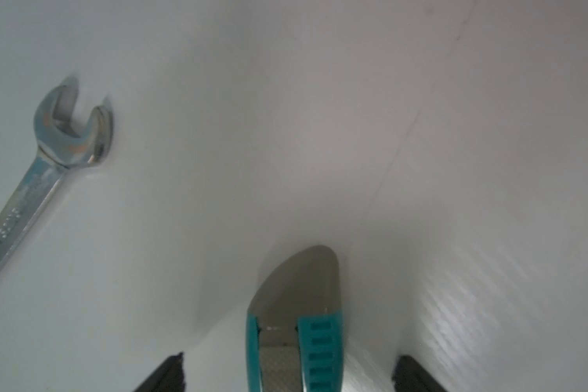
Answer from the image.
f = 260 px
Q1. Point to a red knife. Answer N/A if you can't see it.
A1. N/A

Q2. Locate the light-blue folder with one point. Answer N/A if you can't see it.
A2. N/A

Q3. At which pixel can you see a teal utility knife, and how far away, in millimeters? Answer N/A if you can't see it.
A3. (321, 354), 89 mm

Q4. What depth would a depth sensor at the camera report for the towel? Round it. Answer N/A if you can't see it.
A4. N/A

